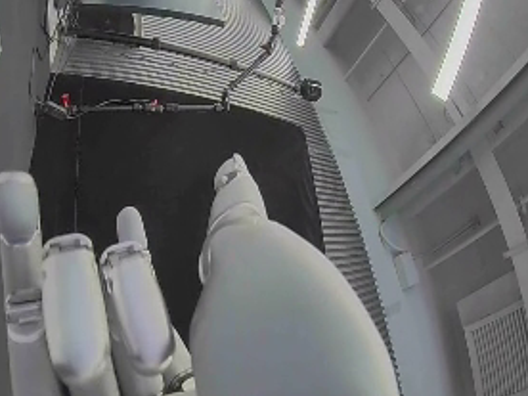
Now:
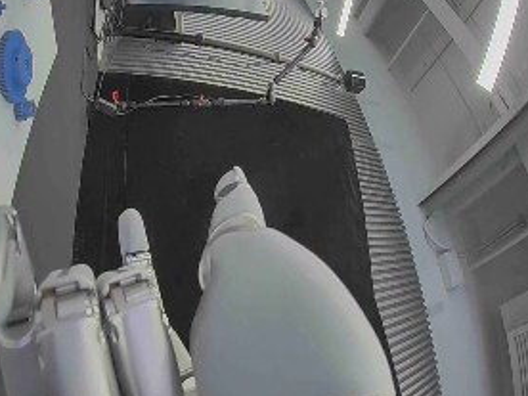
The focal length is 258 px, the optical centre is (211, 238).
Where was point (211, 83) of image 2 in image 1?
[166, 87]
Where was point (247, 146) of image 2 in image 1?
[203, 152]
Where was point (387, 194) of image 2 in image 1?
[343, 199]
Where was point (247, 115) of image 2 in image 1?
[202, 121]
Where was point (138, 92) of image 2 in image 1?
[91, 96]
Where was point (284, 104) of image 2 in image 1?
[240, 111]
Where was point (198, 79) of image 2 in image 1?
[153, 83]
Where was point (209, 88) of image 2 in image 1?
[164, 93]
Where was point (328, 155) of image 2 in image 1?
[283, 162]
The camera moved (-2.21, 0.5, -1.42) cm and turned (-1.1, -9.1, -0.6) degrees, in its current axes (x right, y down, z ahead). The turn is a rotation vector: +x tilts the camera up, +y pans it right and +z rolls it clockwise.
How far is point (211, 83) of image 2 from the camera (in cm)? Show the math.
Same point in image 1: (166, 87)
Lens distortion: too large to triangulate
Depth ≈ 116.6 cm
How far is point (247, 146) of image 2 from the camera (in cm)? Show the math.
Same point in image 1: (203, 152)
Lens distortion: too large to triangulate
Depth ≈ 118.6 cm
